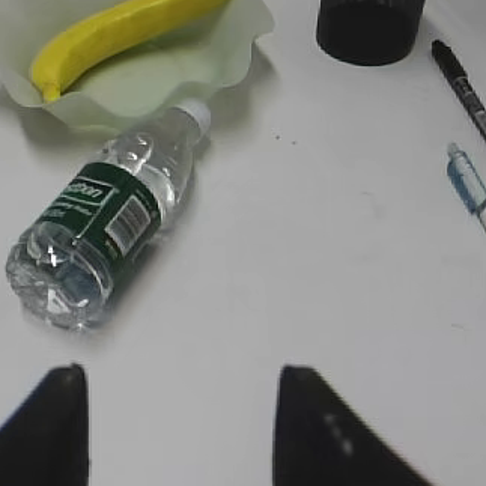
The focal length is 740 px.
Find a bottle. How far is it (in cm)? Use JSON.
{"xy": [109, 218], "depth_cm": 39.2}
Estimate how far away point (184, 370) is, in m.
0.395
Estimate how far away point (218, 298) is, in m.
0.427
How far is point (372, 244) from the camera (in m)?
0.451
